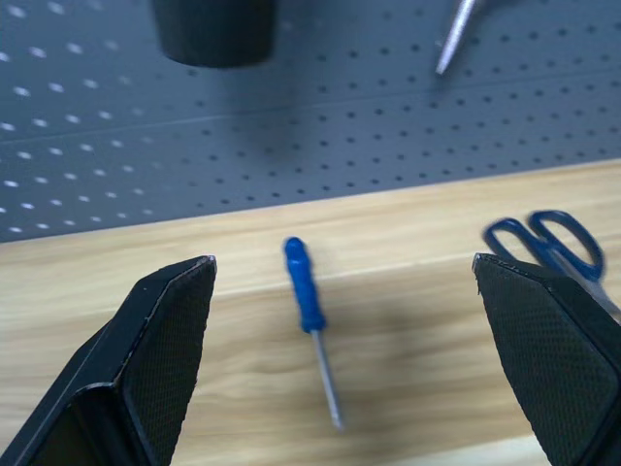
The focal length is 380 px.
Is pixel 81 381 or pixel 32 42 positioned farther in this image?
pixel 32 42

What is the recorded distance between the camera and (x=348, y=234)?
13.01 inches

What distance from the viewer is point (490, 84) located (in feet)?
1.068

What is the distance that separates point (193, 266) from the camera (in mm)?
90

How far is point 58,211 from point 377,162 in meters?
0.313

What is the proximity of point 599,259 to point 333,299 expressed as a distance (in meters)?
0.206

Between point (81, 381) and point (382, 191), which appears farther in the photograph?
point (382, 191)

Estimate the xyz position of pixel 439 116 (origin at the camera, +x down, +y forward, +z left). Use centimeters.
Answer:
(-10.7, 34.3, -11.7)

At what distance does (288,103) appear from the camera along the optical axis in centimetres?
32.1

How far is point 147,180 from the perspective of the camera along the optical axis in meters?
0.359

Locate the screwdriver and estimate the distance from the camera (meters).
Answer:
[310,301], 0.277 meters

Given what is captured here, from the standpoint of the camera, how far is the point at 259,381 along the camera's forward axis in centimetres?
24.3

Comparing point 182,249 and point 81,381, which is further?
point 182,249

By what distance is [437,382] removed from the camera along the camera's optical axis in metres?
0.234

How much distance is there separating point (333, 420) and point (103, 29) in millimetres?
305

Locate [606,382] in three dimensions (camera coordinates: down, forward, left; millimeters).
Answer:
(23, 59, -46)

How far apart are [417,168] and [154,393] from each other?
0.354 metres

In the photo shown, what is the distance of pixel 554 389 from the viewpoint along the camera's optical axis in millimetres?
71
